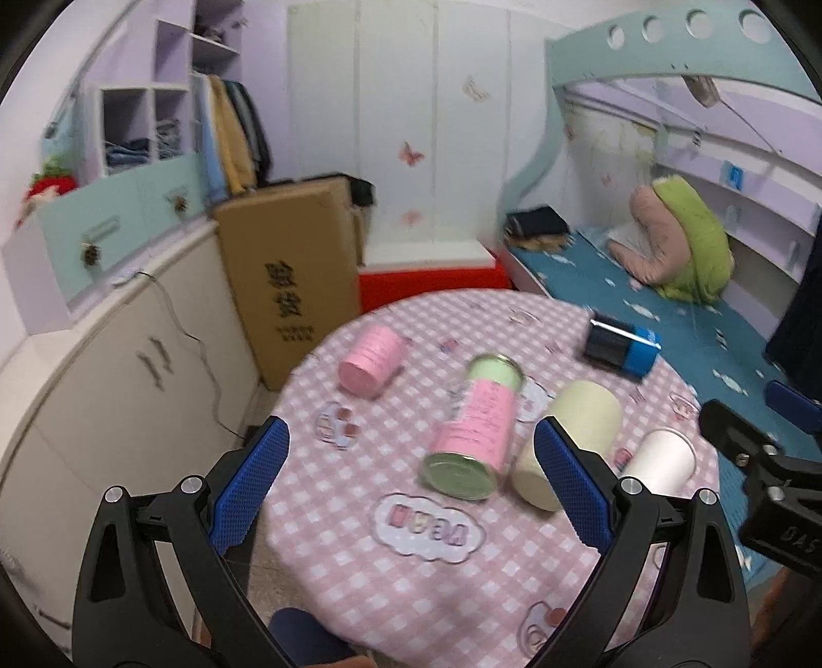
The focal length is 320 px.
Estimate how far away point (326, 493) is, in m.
0.260
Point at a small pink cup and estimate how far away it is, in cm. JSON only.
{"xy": [380, 349], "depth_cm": 35.4}
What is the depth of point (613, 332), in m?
0.356
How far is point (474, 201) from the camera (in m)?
1.652
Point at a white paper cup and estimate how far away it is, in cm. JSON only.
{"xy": [663, 462], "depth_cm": 19.0}
